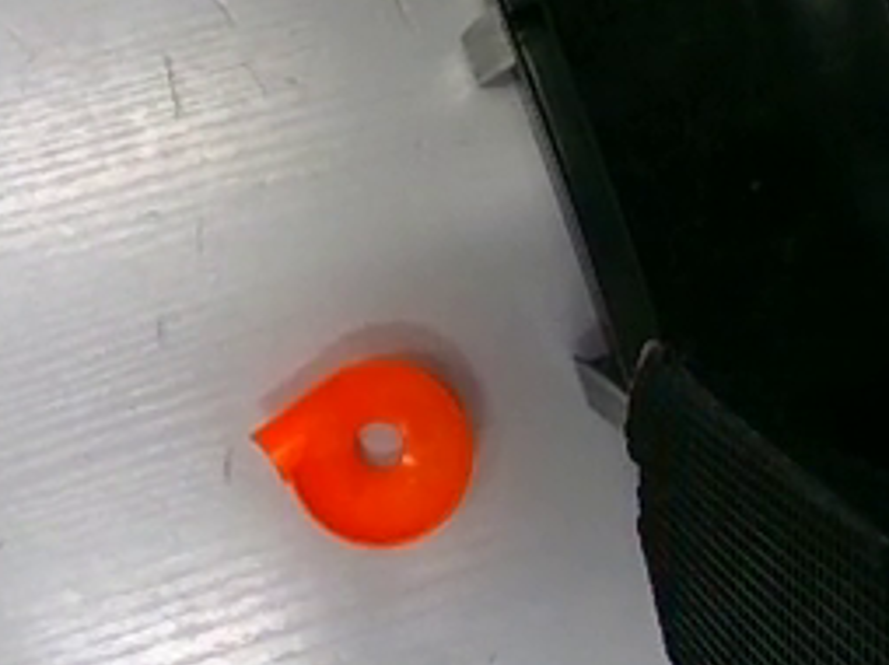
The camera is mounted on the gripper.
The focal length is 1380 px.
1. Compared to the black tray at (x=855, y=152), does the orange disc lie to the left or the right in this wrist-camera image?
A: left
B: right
A
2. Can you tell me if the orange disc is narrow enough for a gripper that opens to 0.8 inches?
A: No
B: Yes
A
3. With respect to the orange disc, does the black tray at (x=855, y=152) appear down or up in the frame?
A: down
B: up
B
